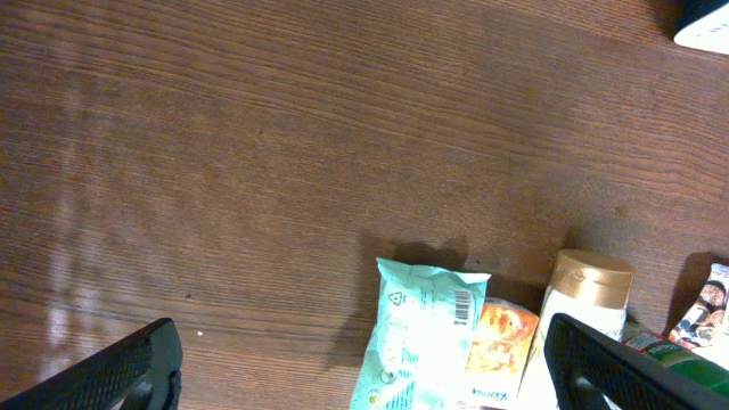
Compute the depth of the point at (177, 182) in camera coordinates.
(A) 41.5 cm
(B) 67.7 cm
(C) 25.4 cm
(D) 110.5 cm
C
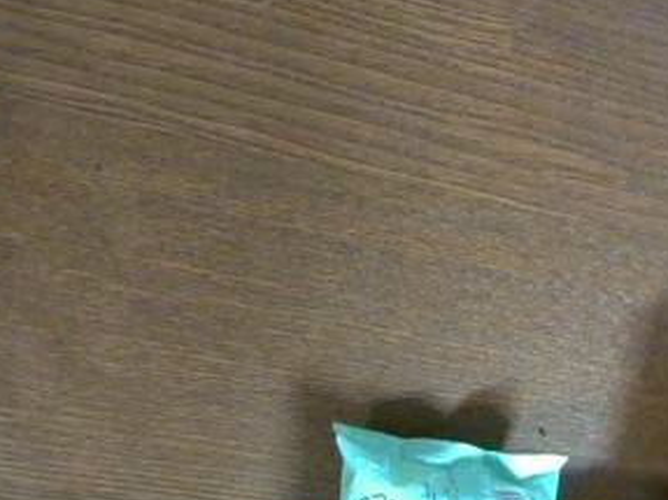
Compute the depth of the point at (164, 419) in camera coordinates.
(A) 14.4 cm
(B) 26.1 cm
B
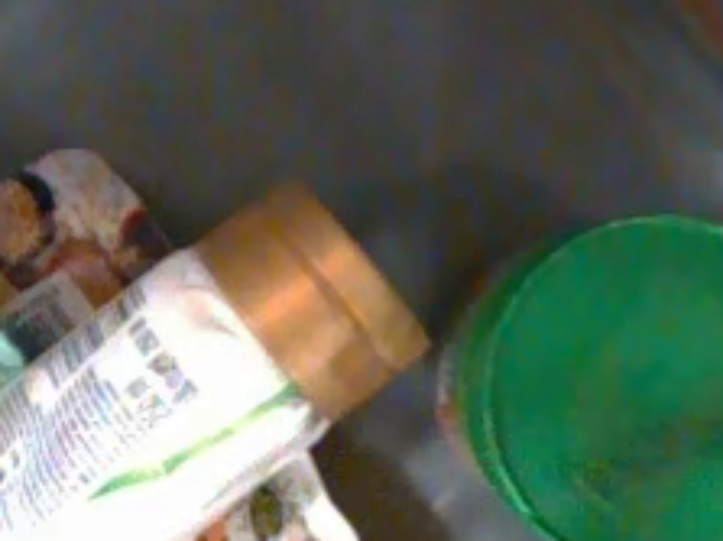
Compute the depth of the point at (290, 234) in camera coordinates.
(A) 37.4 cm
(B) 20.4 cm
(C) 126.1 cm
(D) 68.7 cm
B
